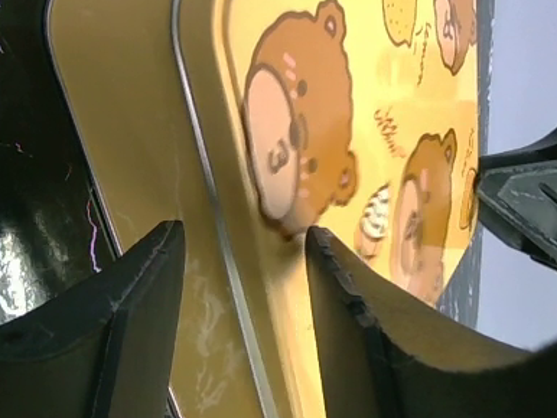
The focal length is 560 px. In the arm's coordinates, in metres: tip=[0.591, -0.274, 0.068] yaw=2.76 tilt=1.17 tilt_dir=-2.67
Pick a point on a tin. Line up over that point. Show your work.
Tin: at (336, 100)
Going straight down, the gripper lands at: (244, 235)
Gap right in the picture: about 0.023 m
Gap up in the picture: about 0.036 m
Picture right, in the arm's axes = (cos(yaw), sin(yaw)) = (cos(2.76), sin(2.76)) = (-0.928, 0.372)
Picture up, in the arm's axes = (-sin(yaw), cos(yaw)) = (-0.372, -0.928)
Move = gap right * picture right + gap up * picture up = 0.023 * (-0.928, 0.372) + 0.036 * (-0.372, -0.928) = (-0.035, -0.025) m
Target = tip + move = (0.591, -0.274) + (-0.035, -0.025) = (0.556, -0.299) m
Distance to move = sqrt((-0.035)^2 + (-0.025)^2) = 0.043 m
Lined up already (within 0.02 m)? 0.043 >= 0.02, so no
